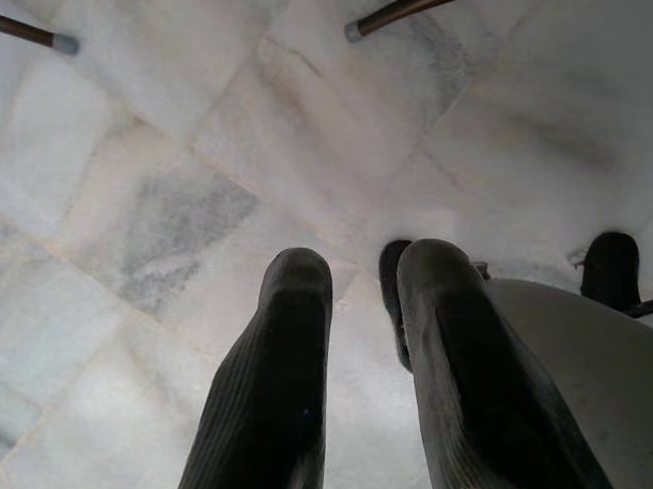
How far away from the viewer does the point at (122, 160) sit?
Its depth is about 68.2 centimetres.
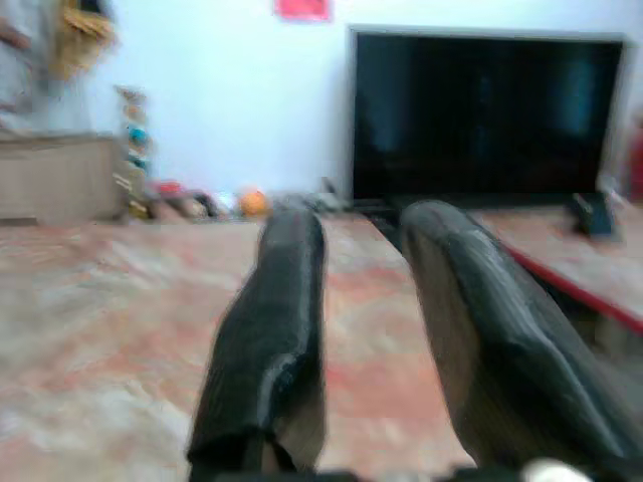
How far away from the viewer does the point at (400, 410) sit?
Its depth is about 34.4 centimetres.
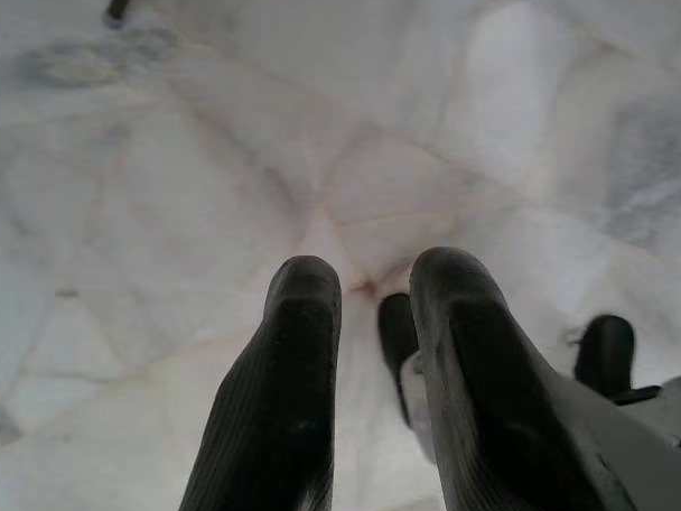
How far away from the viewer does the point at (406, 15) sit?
Its depth is about 69.8 centimetres.
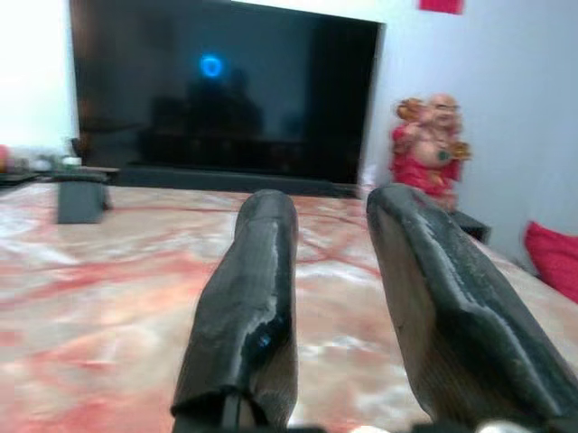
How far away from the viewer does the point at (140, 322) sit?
Its depth is about 35.4 centimetres.
